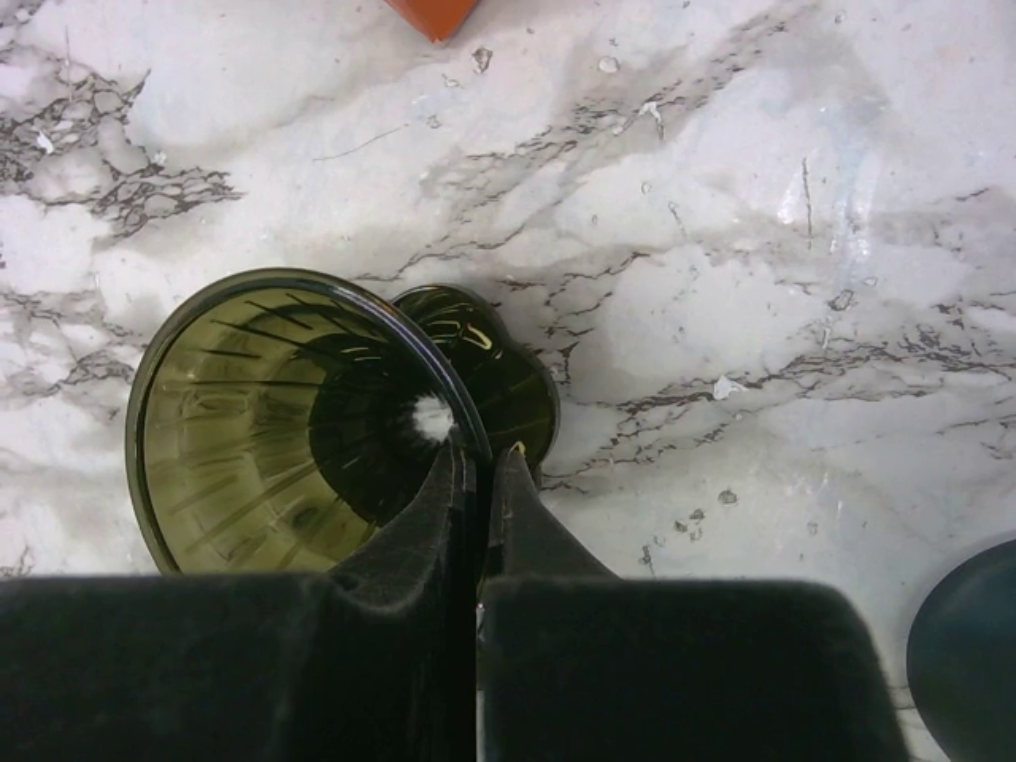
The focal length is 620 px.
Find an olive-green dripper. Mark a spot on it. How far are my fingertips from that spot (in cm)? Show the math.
Where the fingertips would meet: pixel (488, 467), depth: about 14.9 cm
Olive-green dripper: pixel (277, 451), depth: about 19.5 cm
Forward = object depth - fingertip depth = 19.5 - 14.9 = 4.6 cm
Right of the fingertips: about -6.8 cm
Down from the fingertips: about 0.1 cm
Distance = sqrt(forward^2 + right^2 + down^2) = sqrt(4.6^2 + (-6.8)^2 + 0.1^2) = 8.2 cm
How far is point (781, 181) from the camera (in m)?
0.188
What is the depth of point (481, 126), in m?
0.206
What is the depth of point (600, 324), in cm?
20.9
